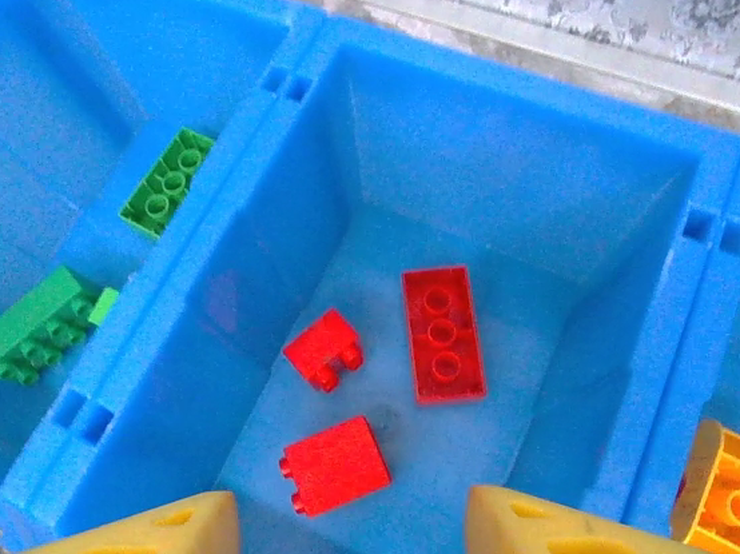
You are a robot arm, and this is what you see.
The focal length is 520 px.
**Where along the depth axis is the red hollow plastic brick located at column 337, row 466, counting from the camera?
(a) 102 mm
(b) 481 mm
(c) 222 mm
(d) 1041 mm**
c

**Can you estimate how wide the red hollow plastic brick located at column 337, row 466 actually is?
(a) 55 mm
(b) 39 mm
(c) 19 mm
(d) 27 mm**
b

